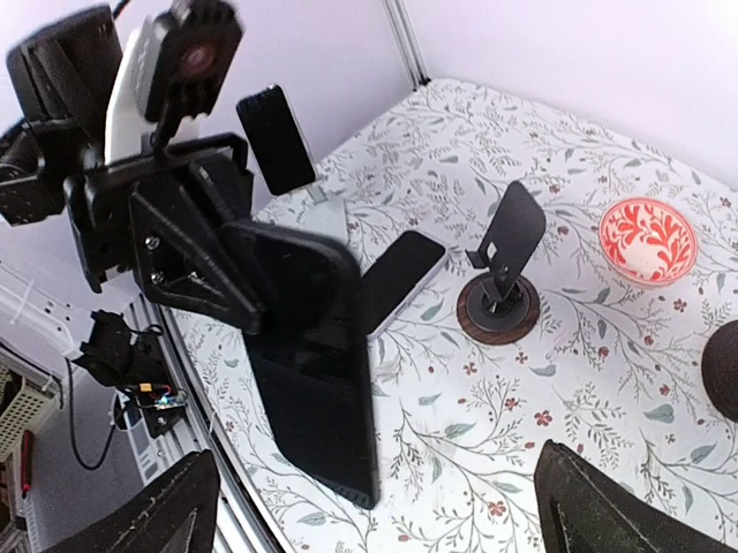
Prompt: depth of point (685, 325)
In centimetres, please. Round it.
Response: 32 cm

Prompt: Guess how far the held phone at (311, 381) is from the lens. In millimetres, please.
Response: 150 mm

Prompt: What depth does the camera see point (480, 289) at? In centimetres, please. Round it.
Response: 43 cm

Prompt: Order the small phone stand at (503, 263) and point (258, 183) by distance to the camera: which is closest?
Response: the small phone stand at (503, 263)

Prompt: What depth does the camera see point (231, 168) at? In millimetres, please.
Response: 170 mm

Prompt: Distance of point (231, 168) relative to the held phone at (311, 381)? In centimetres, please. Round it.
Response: 10 cm

